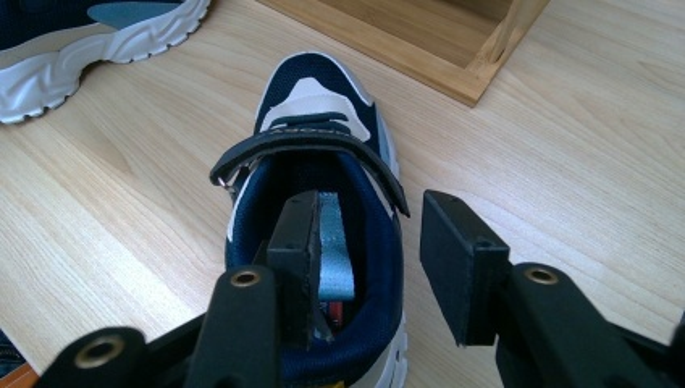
### closest to cam between point (538, 241) and point (399, 105)?
point (538, 241)

### closest to cam between point (503, 50) and point (301, 94)?
point (301, 94)

### closest to cam between point (362, 107) and point (474, 325)?
point (474, 325)

### Point (592, 298) is how far from the camera? (in millimetres)
approx. 201 mm

### Please give distance of point (538, 241) from point (362, 107). (in millimetres)
approx. 136 mm

### Please compute the straight-line distance between point (592, 298) and point (399, 105). (in millimetres)
approx. 173 mm

